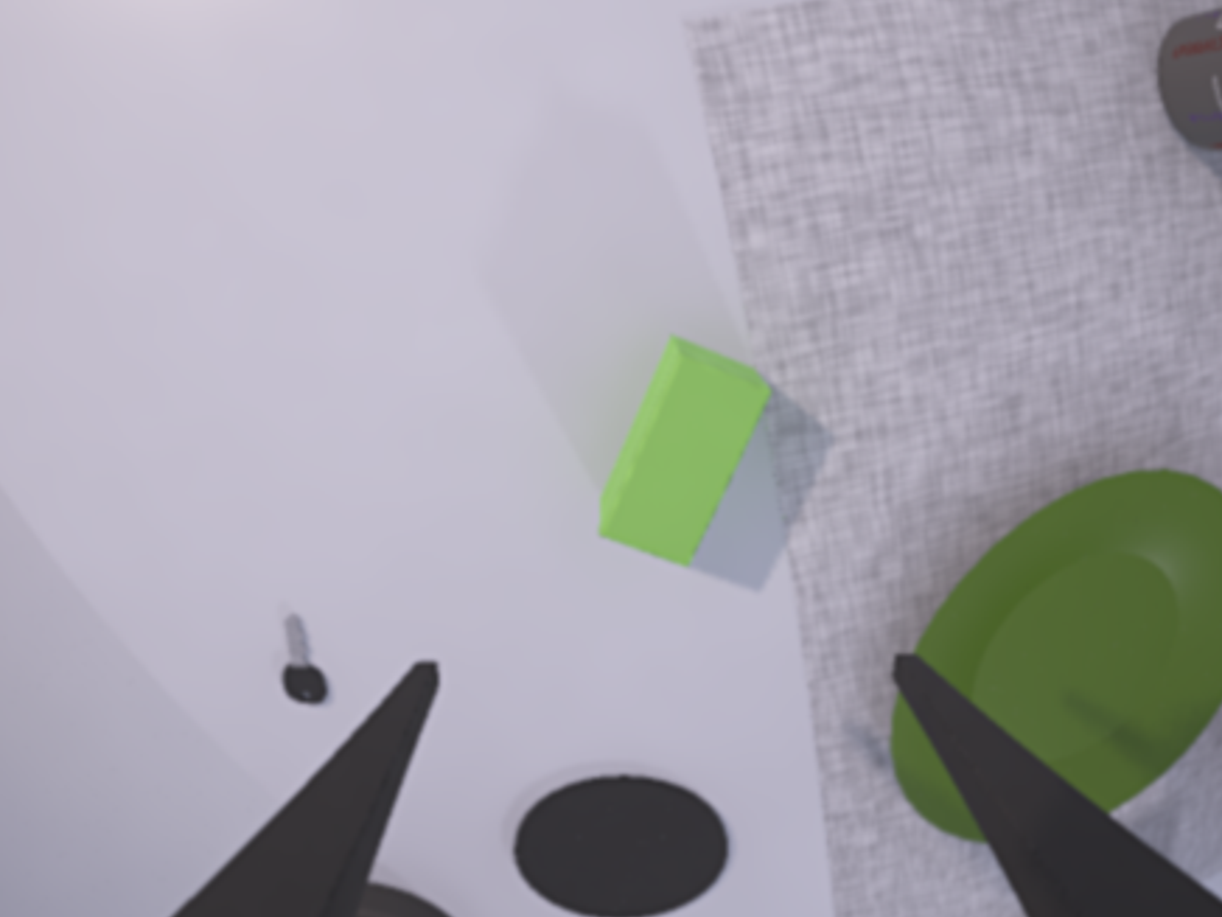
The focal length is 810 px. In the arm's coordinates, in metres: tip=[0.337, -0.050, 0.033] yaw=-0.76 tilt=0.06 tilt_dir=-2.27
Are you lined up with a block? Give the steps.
Block: at (682, 452)
Spot straight below the gripper: (647, 485)
Error right in the picture ≈ 0.010 m
Error up in the picture ≈ 0.010 m
Picture right, in the arm's axes = (cos(yaw), sin(yaw)) = (cos(-0.76), sin(-0.76)) = (0.725, -0.689)
Picture up, in the arm's axes = (-sin(yaw), cos(yaw)) = (0.689, 0.725)
Move = error right · picture right + error up · picture up = 0.010 · (0.725, -0.689) + 0.010 · (0.689, 0.725) = (0.014, 0.000) m
New position = tip + move = (0.337, -0.050) + (0.014, 0.000) = (0.351, -0.050) m
Length of the move = √(0.014² + 0.000²) = 0.014 m
Lined up (within 0.02 m)? 0.014 < 0.02, so yes
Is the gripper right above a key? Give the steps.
Key: at (301, 671)
Spot straight below the gripper: (647, 485)
Error right in the picture ≈ -0.133 m
Error up in the picture ≈ -0.094 m
Picture right, in the arm's axes = (cos(yaw), sin(yaw)) = (cos(-0.76), sin(-0.76)) = (0.725, -0.689)
Picture up, in the arm's axes = (-sin(yaw), cos(yaw)) = (0.689, 0.725)
Move = error right · picture right + error up · picture up = -0.133 · (0.725, -0.689) + (-0.094) · (0.689, 0.725) = (-0.161, 0.023) m
New position = tip + move = (0.337, -0.050) + (-0.161, 0.023) = (0.176, -0.027) m
Length of the move = √((-0.161)² + 0.023²) = 0.163 m
Lined up (within 0.02 m)? 0.163 ≥ 0.02, so no
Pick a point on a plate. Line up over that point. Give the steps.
Plate: at (1094, 637)
Spot straight below the gripper: (647, 485)
Error right in the picture ≈ 0.190 m
Error up in the picture ≈ -0.088 m
Picture right, in the arm's axes = (cos(yaw), sin(yaw)) = (cos(-0.76), sin(-0.76)) = (0.725, -0.689)
Picture up, in the arm's axes = (-sin(yaw), cos(yaw)) = (0.689, 0.725)
Move = error right · picture right + error up · picture up = 0.190 · (0.725, -0.689) + (-0.088) · (0.689, 0.725) = (0.077, -0.195) m
New position = tip + move = (0.337, -0.050) + (0.077, -0.195) = (0.414, -0.245) m
Length of the move = √(0.077² + (-0.195)²) = 0.210 m
Lined up before the move (within 0.02 m)? 0.210 ≥ 0.02, so no
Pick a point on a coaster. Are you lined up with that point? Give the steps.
Coaster: at (620, 848)
Spot straight below the gripper: (647, 485)
Error right in the picture ≈ -0.007 m
Error up in the picture ≈ -0.182 m
Picture right, in the arm's axes = (cos(yaw), sin(yaw)) = (cos(-0.76), sin(-0.76)) = (0.725, -0.689)
Picture up, in the arm's axes = (-sin(yaw), cos(yaw)) = (0.689, 0.725)
Move = error right · picture right + error up · picture up = -0.007 · (0.725, -0.689) + (-0.182) · (0.689, 0.725) = (-0.130, -0.127) m
New position = tip + move = (0.337, -0.050) + (-0.130, -0.127) = (0.207, -0.177) m
Length of the move = √((-0.130)² + (-0.127)²) = 0.182 m
Lined up (within 0.02 m)? 0.182 ≥ 0.02, so no
